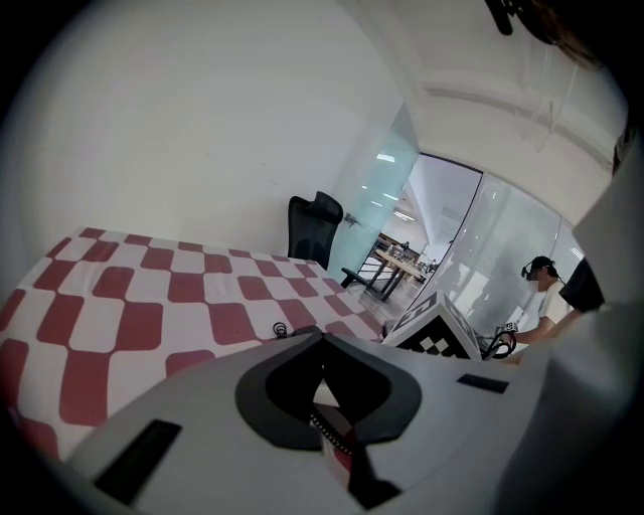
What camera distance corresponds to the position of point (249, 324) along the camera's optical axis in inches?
9.02

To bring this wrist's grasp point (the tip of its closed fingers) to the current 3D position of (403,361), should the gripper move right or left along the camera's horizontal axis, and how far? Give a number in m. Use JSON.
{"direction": "right", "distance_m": 0.032}

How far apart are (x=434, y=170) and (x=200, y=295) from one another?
2.955 metres

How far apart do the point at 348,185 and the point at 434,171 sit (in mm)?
1795

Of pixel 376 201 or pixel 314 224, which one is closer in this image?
pixel 314 224

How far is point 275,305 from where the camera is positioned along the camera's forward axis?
30.2 cm

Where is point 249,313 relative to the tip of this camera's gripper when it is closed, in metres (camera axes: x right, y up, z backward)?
(-0.138, -0.047, -0.139)

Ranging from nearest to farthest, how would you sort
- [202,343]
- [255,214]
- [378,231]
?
[202,343] < [255,214] < [378,231]

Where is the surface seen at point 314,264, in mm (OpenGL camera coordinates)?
(-28, -26, -621)

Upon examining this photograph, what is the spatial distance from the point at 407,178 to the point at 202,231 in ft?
7.517

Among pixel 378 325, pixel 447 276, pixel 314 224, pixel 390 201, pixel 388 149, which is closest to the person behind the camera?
pixel 378 325

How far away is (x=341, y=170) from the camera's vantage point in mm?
1167

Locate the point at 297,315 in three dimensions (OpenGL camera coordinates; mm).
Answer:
(-50, -121, -306)

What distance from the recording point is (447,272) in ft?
4.747

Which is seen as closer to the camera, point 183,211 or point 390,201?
point 183,211

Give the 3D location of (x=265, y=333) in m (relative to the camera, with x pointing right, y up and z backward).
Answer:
(-0.093, -0.126, -0.229)

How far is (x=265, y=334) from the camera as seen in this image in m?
0.227

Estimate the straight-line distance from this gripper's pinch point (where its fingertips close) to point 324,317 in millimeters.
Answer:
245

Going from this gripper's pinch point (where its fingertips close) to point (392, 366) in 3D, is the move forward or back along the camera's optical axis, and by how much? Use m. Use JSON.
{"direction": "back", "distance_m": 0.051}

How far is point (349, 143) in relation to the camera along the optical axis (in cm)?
106.3

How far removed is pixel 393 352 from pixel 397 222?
157.08 inches

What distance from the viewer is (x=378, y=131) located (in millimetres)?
1127

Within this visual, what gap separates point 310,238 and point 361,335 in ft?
2.863

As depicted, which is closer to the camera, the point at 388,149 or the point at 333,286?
the point at 333,286

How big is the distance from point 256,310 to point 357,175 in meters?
1.404

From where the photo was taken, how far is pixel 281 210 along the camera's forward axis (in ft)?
3.391

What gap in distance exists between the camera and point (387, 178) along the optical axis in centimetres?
149.9
